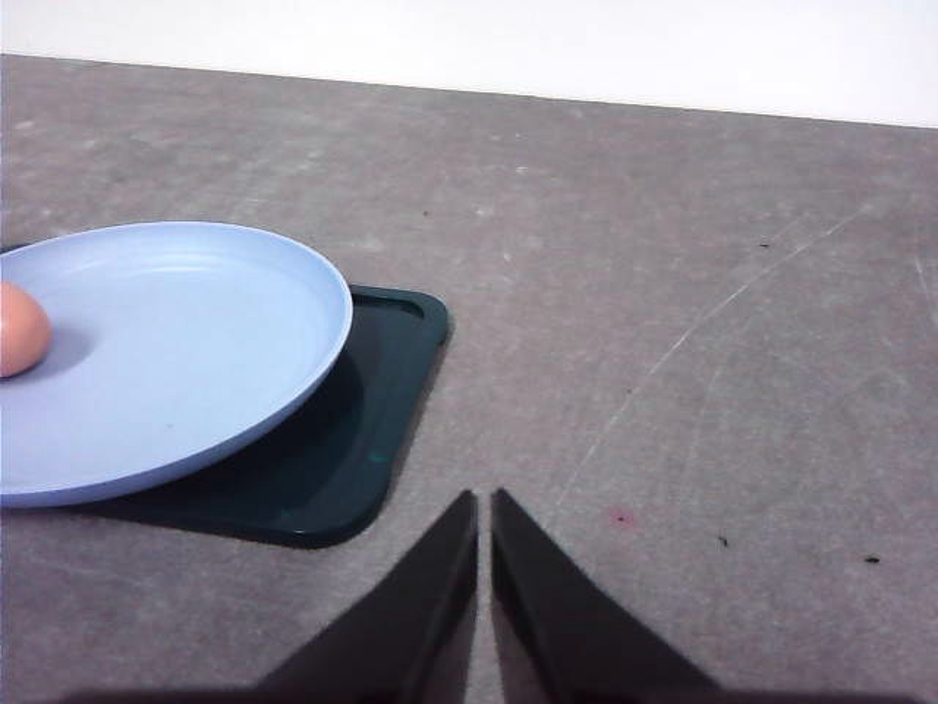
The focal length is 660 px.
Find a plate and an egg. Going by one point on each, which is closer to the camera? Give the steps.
Plate: at (197, 330), depth ≈ 32.4 cm
Egg: at (24, 321), depth ≈ 28.2 cm
Comparison: 28.2 < 32.4
Closer to the camera: egg
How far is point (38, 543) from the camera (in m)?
0.235
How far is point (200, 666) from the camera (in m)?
0.202
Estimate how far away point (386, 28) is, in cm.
65.6
